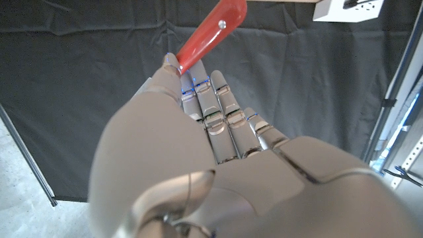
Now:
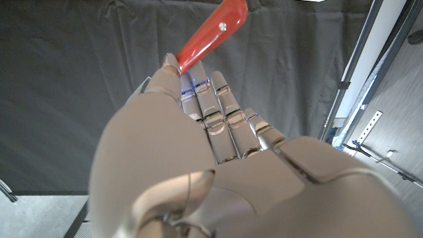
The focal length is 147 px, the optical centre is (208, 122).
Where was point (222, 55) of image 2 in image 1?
[257, 74]
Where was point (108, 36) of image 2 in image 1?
[157, 58]
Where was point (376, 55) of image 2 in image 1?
[416, 73]
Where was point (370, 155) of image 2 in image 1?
[421, 184]
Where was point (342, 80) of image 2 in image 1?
[386, 97]
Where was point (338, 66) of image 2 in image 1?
[380, 83]
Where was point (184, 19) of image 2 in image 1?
[225, 42]
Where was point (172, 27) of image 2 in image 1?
[213, 50]
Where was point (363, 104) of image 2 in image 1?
[405, 125]
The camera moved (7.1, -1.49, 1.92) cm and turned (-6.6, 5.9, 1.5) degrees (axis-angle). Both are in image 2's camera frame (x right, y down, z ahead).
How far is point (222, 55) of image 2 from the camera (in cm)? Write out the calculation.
In image 1: (257, 74)
Lens distortion: small, but non-square pixels can throw off triangulation
Depth ~ 50.2 cm
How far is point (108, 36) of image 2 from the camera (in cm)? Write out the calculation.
In image 1: (157, 58)
Lens distortion: small, but non-square pixels can throw off triangulation
Depth ~ 45.3 cm
